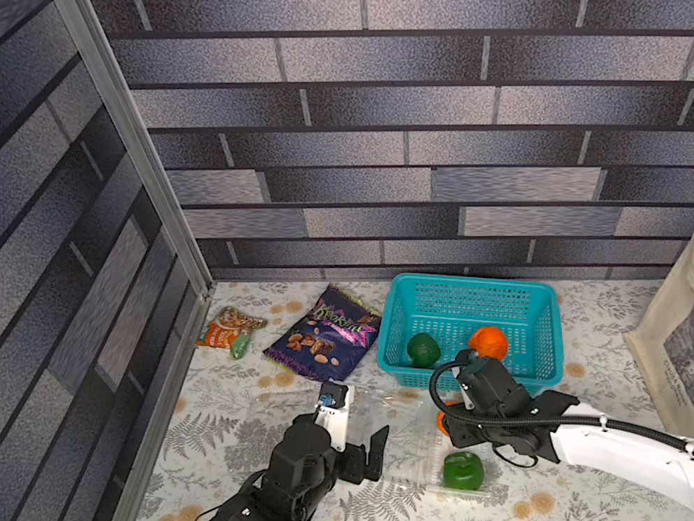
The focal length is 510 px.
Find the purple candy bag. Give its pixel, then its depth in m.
(328, 341), 1.055 m
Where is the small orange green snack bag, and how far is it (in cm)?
(232, 329), 109.1 cm
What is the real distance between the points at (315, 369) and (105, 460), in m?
0.40
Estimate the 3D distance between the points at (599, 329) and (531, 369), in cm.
20.4
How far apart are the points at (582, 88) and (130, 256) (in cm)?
90.5
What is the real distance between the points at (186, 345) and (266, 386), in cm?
26.9
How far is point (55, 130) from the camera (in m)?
0.77
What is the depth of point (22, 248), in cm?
70.3
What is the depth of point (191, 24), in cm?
83.2
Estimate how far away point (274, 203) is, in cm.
110.0
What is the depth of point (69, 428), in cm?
80.2
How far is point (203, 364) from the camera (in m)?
1.09
